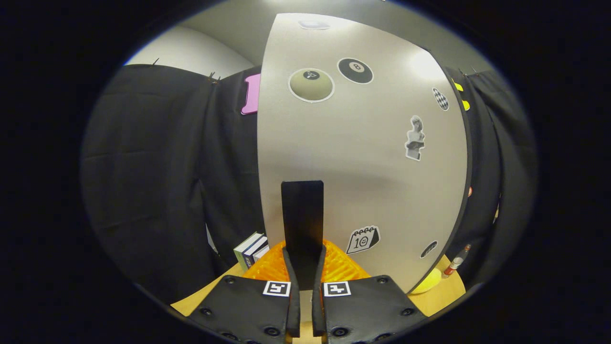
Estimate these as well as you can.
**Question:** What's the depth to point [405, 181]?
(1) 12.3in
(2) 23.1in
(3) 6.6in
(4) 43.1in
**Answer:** (3) 6.6in

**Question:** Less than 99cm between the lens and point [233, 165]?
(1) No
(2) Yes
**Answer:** (2) Yes

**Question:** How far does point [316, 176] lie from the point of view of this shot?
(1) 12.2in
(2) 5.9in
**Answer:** (2) 5.9in

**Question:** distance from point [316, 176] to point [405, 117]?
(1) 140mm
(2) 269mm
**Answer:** (1) 140mm

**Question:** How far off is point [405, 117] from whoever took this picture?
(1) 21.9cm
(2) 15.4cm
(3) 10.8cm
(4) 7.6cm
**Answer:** (2) 15.4cm

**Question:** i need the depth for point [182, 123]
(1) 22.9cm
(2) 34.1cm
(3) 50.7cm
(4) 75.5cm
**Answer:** (3) 50.7cm

